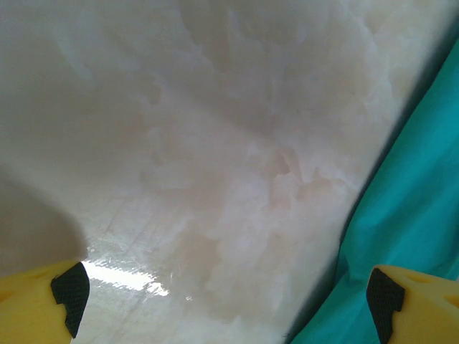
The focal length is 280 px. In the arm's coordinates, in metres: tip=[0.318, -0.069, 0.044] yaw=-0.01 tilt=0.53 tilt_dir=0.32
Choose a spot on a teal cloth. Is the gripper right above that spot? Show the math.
Teal cloth: at (404, 225)
Going straight down, the gripper lands at: (191, 236)
Gap right in the image ≈ 0.130 m
Gap up in the image ≈ -0.019 m, ignoring height (the point only appears above the landing spot because of the viewpoint)
Image right, in the arm's axes = (cos(yaw), sin(yaw)) = (cos(-0.01), sin(-0.01)) = (1.000, -0.010)
Image up, in the arm's axes = (-sin(yaw), cos(yaw)) = (0.010, 1.000)
Move = gap right · image right + gap up · image up = 0.130 · (1.000, -0.010) + (-0.019) · (0.010, 1.000) = (0.130, -0.020) m
Goal = tip + move = (0.318, -0.069) + (0.130, -0.020) = (0.448, -0.089) m
Distance to move = √(0.130² + (-0.020)²) = 0.132 m
Lined up (within 0.02 m)? 0.132 ≥ 0.02, so no
